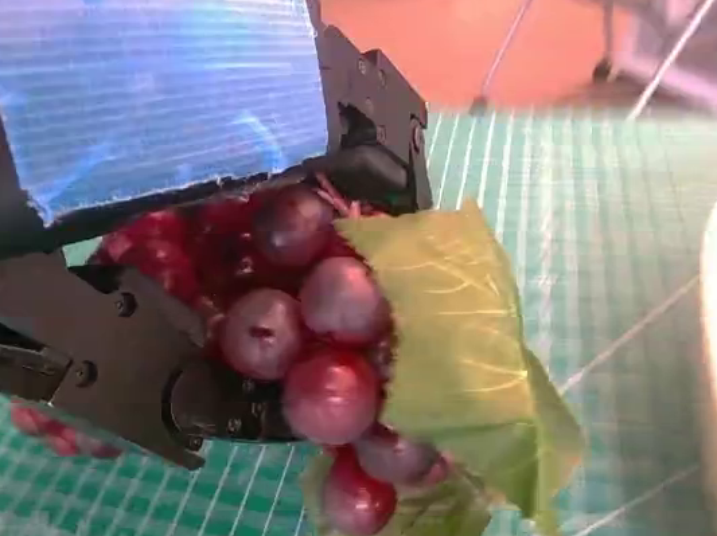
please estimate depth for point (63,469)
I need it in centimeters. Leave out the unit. 18.2
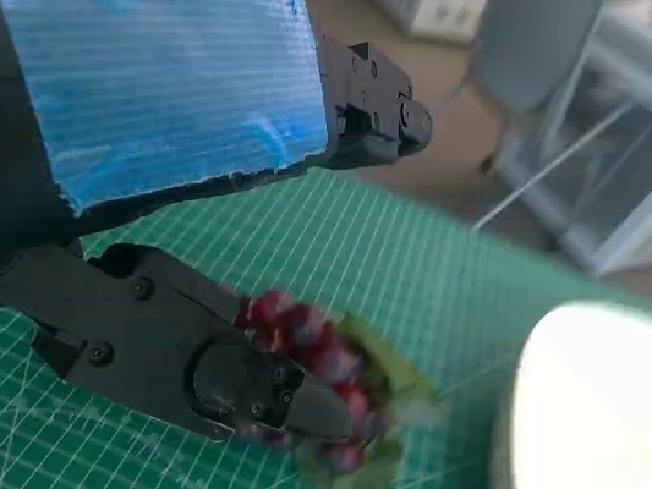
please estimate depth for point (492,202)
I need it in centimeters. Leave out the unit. 188.3
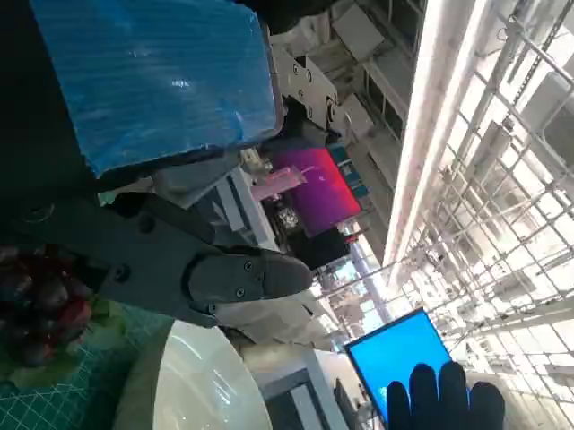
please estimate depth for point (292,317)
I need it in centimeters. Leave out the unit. 372.2
